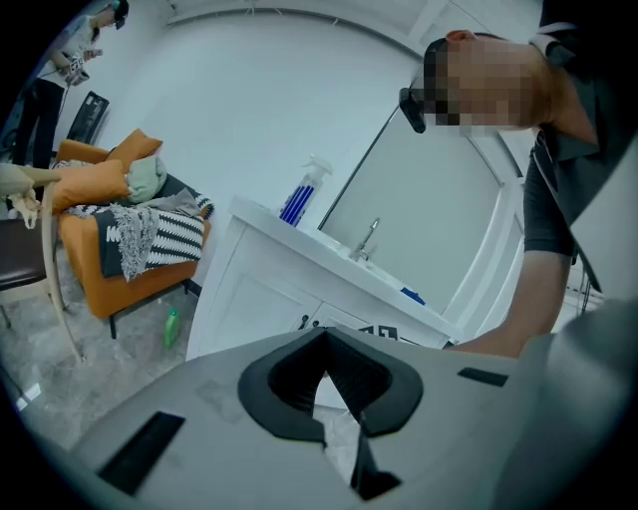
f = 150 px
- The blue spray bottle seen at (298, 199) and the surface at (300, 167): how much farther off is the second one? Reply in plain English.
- Compared with the blue spray bottle seen at (298, 199), the surface at (300, 167) is farther from the lens by 37.8 centimetres.
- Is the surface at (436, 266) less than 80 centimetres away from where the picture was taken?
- Nope.
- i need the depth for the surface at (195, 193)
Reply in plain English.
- From the look of it, the surface at (195, 193) is 70.9 centimetres from the camera.
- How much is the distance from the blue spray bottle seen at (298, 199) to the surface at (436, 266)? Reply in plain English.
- A straight line from the blue spray bottle seen at (298, 199) to the surface at (436, 266) would be 133.6 centimetres long.
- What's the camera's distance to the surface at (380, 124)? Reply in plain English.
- The surface at (380, 124) is at a depth of 75.6 centimetres.
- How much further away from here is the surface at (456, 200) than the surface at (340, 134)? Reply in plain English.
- The difference in camera distance, the surface at (456, 200) minus the surface at (340, 134), is 29.5 centimetres.
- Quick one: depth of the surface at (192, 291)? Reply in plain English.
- From the look of it, the surface at (192, 291) is 85.8 centimetres from the camera.
